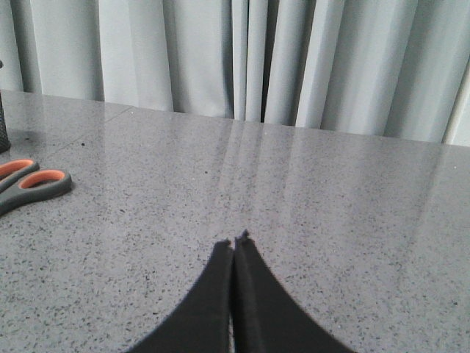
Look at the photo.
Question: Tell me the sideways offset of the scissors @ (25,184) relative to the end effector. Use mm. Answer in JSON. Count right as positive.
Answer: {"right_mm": -194}

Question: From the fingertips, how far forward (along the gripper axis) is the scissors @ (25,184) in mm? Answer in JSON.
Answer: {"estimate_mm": 213}

